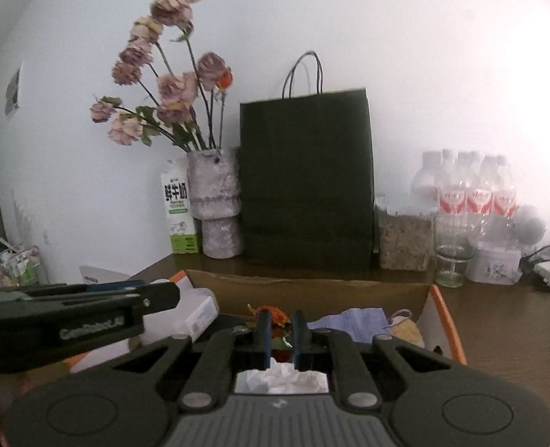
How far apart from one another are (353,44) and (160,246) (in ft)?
2.569

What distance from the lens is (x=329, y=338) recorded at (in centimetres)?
8.9

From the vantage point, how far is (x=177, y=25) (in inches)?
14.31

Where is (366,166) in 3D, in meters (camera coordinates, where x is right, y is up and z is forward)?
(0.154, 0.098, 0.453)

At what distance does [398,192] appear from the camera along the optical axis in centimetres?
56.1

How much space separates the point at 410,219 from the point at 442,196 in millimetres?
96

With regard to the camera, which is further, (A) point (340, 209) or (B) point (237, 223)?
(B) point (237, 223)

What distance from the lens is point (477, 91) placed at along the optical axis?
430mm

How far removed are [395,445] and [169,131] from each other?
2.226 ft

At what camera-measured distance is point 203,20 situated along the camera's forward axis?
59.9 centimetres

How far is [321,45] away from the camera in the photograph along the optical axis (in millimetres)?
529

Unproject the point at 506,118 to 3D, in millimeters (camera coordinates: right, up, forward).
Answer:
(486, 239, 416)

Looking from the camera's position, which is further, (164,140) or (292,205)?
(164,140)

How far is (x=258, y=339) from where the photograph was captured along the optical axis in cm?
9.4

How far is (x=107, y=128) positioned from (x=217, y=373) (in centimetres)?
102.1

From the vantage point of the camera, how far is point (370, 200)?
0.467 meters

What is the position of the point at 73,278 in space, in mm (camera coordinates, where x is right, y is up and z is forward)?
(-1060, -259, 1183)

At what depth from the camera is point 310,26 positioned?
20.57 inches

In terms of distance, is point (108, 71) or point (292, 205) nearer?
point (292, 205)

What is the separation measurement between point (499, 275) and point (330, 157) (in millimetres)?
378

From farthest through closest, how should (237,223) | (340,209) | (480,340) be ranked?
(237,223), (340,209), (480,340)

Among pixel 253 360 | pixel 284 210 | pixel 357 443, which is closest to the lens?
pixel 357 443

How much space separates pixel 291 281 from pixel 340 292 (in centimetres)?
6.0
